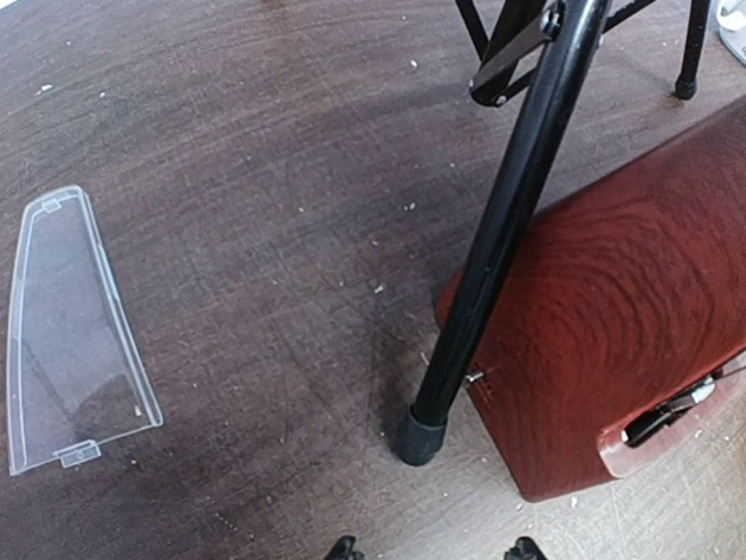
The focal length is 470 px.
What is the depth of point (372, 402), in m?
0.193
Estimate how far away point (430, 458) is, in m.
0.180
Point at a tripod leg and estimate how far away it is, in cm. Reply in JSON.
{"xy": [565, 60], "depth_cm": 10.0}
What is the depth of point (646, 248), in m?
0.100
